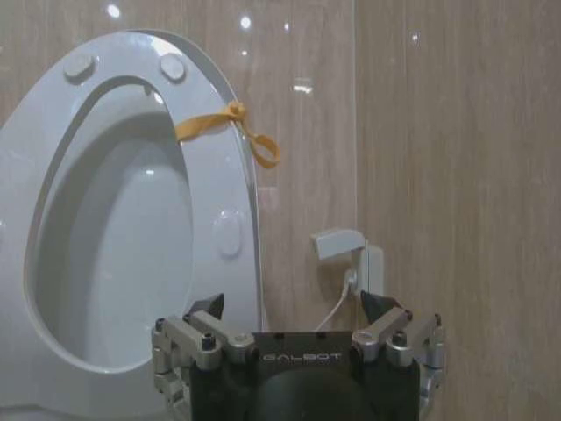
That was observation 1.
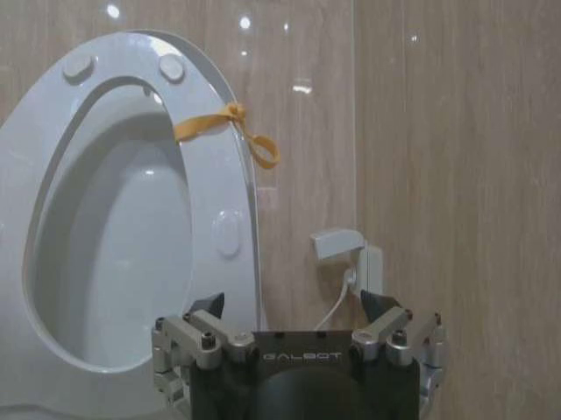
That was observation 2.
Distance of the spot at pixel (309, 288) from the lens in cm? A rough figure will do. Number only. 70
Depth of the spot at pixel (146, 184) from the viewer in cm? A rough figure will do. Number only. 47
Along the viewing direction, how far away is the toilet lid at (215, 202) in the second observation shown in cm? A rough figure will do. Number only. 38
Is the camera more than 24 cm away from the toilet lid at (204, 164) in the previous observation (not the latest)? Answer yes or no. yes
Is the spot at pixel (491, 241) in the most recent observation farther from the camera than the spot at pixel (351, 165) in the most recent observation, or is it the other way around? spot at pixel (351, 165) in the most recent observation
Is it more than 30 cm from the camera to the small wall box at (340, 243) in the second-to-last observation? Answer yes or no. yes
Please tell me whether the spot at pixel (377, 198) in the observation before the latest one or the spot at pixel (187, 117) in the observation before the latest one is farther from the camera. spot at pixel (377, 198) in the observation before the latest one
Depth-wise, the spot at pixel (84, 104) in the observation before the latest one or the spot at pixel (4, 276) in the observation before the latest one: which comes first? spot at pixel (4, 276) in the observation before the latest one
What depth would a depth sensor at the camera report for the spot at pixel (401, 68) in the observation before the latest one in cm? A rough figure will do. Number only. 58
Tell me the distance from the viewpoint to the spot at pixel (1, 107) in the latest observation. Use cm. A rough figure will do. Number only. 60
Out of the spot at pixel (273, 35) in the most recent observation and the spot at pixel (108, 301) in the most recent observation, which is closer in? spot at pixel (108, 301) in the most recent observation
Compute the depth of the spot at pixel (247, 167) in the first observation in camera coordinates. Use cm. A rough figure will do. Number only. 41
